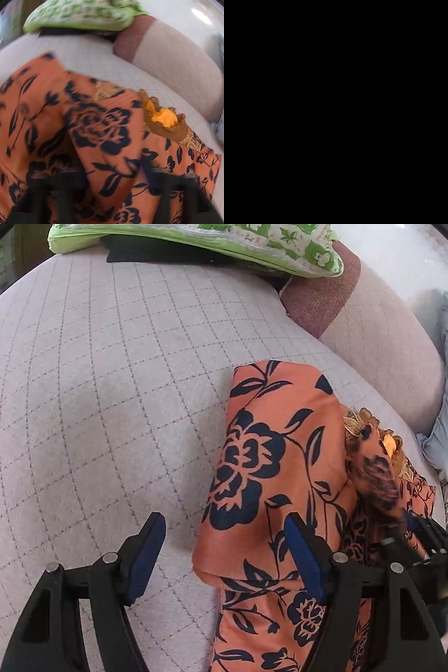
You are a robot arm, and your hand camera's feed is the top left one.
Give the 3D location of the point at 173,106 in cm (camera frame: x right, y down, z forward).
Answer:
(15.5, -1.6, 23.7)

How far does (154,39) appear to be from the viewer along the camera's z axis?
27.2 cm

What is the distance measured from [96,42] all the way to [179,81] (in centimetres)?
31.8

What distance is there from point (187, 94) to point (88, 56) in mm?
352

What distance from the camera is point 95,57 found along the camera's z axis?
0.255 metres

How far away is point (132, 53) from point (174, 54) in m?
0.147

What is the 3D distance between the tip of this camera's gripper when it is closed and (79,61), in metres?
0.209

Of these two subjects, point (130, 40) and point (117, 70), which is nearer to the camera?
point (117, 70)

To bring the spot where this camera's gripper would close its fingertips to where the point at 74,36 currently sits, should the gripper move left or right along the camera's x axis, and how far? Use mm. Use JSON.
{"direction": "left", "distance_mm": 143}

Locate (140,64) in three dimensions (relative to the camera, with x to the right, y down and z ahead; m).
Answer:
(0.097, -0.165, 0.334)

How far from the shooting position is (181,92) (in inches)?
12.60

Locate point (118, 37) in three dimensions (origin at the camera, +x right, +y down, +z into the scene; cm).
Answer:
(2.4, -27.6, 32.0)

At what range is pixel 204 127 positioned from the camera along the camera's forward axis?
9.44 inches

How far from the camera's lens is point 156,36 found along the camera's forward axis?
10.51 inches

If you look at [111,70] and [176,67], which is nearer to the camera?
[111,70]

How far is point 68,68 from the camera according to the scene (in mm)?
199

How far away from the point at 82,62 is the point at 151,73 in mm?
234

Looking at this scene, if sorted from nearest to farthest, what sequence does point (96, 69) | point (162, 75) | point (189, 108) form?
1. point (96, 69)
2. point (189, 108)
3. point (162, 75)

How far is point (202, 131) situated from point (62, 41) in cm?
52.1

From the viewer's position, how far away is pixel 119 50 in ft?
1.103

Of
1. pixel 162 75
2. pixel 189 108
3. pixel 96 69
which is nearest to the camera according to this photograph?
pixel 96 69

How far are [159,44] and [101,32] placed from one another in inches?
8.62

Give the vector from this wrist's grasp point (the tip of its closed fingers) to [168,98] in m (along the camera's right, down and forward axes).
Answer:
(0.144, -0.085, 0.125)

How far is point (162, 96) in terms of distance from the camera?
0.248 m

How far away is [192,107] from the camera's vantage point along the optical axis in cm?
28.5
